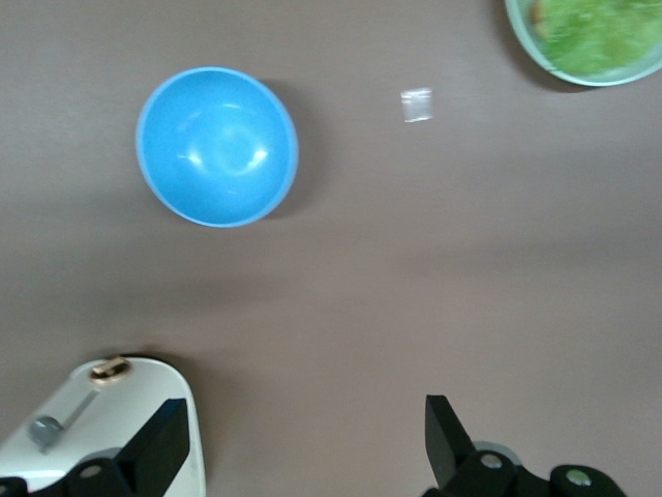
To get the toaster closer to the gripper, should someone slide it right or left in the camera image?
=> right
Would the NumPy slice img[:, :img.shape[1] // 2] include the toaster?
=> yes
